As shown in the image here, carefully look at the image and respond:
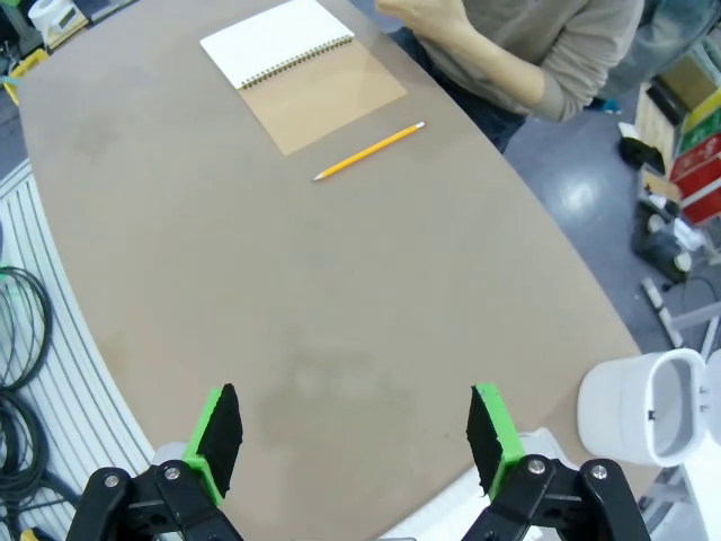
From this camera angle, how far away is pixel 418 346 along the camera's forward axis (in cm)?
47.1

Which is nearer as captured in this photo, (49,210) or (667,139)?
(49,210)

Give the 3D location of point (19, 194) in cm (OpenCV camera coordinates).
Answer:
(-68.2, -17.1, 60.1)

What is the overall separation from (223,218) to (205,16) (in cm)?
40.2

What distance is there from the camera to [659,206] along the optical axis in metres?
1.548

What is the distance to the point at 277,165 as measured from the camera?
0.510 m

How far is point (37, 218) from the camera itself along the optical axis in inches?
23.54

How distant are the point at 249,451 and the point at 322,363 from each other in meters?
0.132

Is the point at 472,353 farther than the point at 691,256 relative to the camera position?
No

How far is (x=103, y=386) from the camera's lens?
0.545 meters

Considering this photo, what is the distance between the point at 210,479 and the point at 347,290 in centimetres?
38.4

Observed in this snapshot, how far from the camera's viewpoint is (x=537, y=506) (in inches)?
3.02

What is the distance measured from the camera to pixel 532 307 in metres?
0.498

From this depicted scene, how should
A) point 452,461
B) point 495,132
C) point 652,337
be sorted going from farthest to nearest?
point 652,337
point 495,132
point 452,461

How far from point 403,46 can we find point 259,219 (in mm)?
587

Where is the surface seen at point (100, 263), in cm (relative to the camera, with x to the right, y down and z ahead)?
(-33.4, -2.2, 45.4)

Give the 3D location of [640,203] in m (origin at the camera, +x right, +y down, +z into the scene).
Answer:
(1.342, -0.368, 1.623)

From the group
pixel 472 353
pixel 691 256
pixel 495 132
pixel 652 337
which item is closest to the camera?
pixel 472 353

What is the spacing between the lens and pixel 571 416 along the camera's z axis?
1.530 ft

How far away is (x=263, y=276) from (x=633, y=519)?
1.468 ft

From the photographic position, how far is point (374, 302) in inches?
18.85

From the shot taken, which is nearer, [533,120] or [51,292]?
[51,292]

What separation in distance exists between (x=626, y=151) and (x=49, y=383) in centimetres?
232.6
